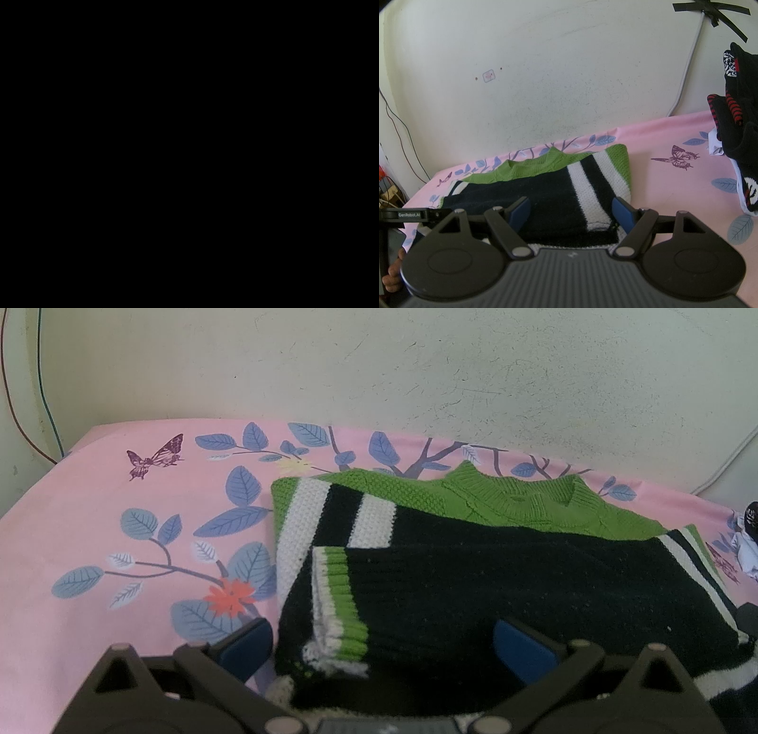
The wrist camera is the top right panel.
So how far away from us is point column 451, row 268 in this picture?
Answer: ~42 millimetres
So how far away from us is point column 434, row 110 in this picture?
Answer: ~377 millimetres
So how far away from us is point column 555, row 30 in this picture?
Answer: ~256 millimetres
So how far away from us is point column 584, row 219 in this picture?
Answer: ~168 millimetres
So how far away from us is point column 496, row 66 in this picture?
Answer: ~308 millimetres
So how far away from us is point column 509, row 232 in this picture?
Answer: ~70 millimetres
